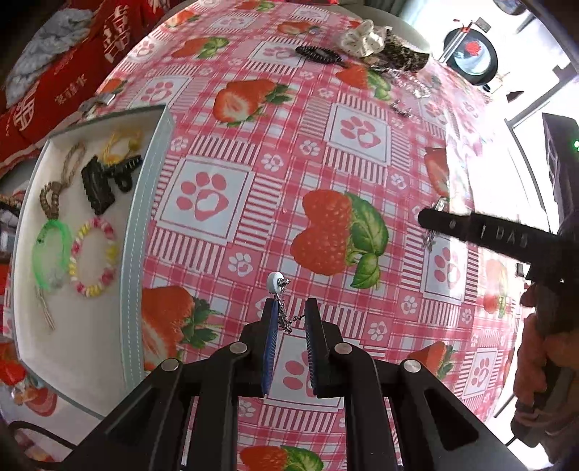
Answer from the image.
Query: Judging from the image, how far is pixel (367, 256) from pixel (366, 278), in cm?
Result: approx. 1.9 cm
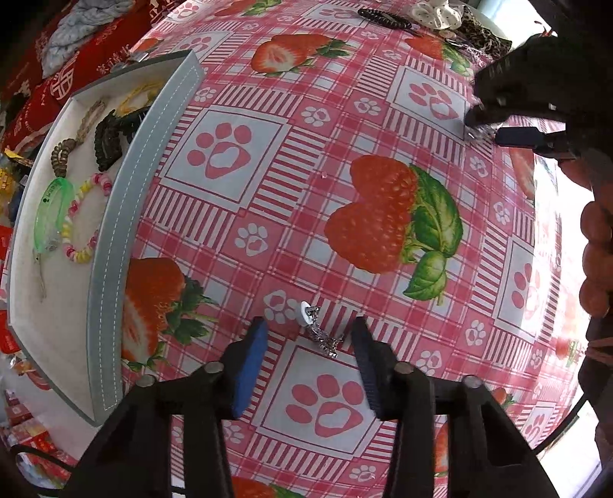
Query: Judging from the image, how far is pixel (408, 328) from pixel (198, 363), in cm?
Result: approx. 12.8 cm
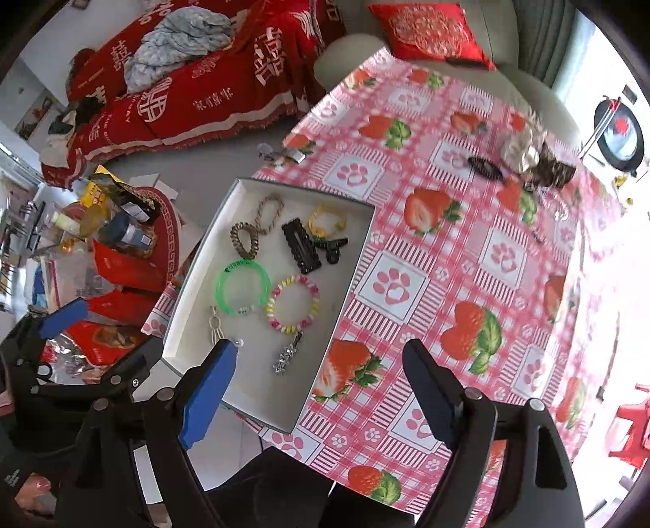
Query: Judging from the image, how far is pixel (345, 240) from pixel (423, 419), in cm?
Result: approx. 24.7 cm
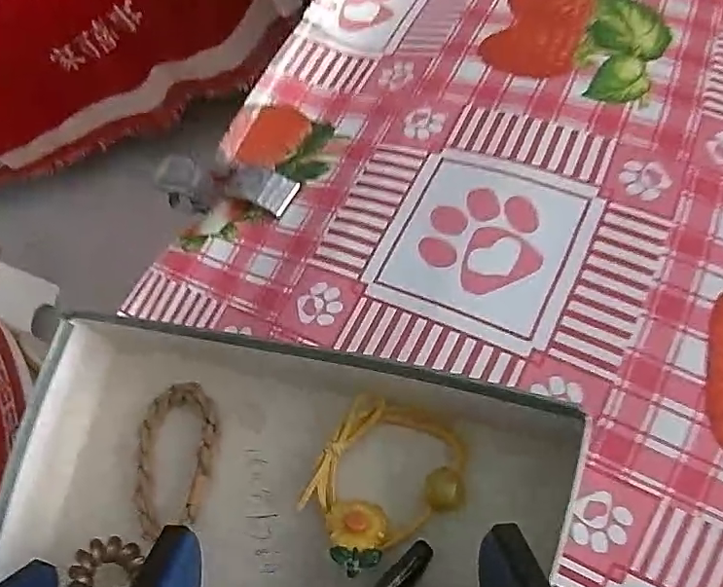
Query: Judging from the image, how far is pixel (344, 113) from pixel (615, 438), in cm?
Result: approx. 19.1 cm
